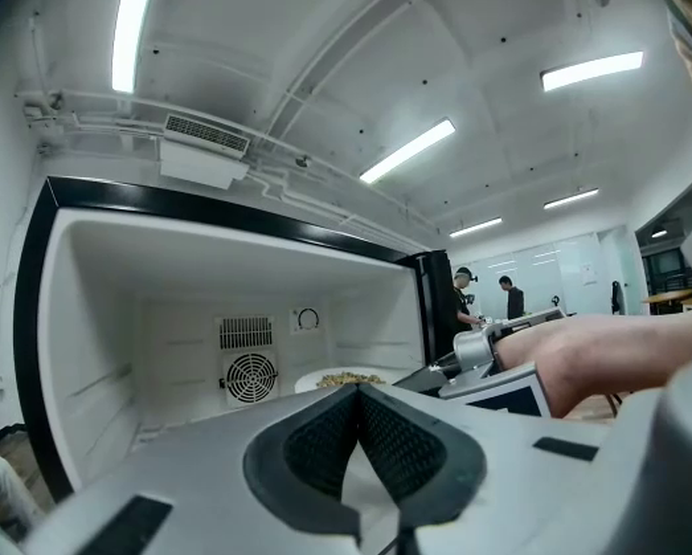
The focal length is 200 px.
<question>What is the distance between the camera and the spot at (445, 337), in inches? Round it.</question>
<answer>The depth is 10 in.</answer>
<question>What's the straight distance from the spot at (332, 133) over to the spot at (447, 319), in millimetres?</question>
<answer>~2920 mm</answer>
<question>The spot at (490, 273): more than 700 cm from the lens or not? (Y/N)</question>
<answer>N.</answer>
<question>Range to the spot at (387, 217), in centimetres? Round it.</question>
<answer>Roughly 395 cm.</answer>
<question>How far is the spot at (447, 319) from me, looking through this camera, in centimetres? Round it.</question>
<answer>I'd say 26 cm.</answer>
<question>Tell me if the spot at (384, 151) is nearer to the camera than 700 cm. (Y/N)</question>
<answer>Y.</answer>
